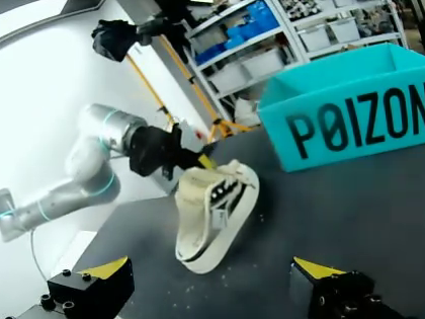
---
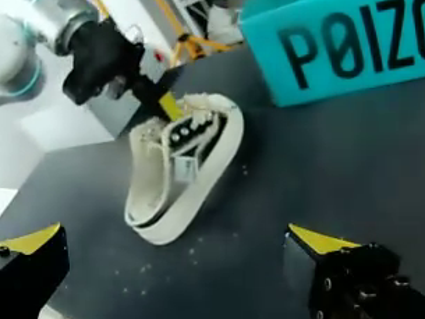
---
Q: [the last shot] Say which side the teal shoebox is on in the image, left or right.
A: right
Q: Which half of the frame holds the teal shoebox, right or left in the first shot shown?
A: right
